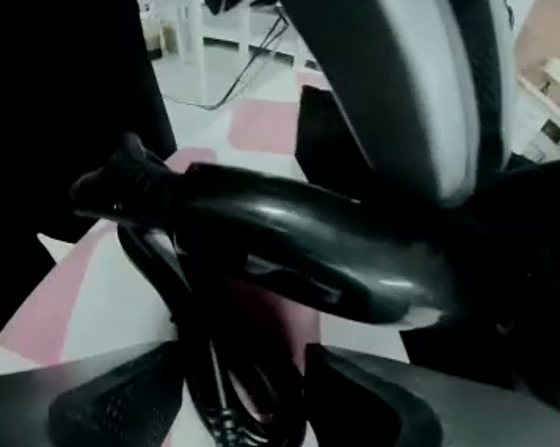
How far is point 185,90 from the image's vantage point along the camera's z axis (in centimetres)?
180.9

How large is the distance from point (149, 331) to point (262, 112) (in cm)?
20.1

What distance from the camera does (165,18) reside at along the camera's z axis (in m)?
1.876

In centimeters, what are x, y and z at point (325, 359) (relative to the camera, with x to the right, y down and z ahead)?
(1.6, 4.5, 7.3)

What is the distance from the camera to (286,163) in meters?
0.180

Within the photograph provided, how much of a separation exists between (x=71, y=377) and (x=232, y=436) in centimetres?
6.8

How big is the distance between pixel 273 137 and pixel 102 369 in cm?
19.1

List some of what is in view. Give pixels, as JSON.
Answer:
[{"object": "coiled cord", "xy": [237, 394]}]

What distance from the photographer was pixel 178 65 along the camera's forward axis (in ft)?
6.672

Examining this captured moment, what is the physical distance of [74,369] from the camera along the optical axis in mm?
43

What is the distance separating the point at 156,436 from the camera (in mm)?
61

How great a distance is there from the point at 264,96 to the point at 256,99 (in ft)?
0.037

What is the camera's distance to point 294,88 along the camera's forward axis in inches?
9.79

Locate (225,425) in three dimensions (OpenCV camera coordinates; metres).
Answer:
(-0.019, 0.082, 0.076)

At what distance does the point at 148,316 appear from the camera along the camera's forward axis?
4.16 inches

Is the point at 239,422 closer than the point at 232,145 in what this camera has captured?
Yes
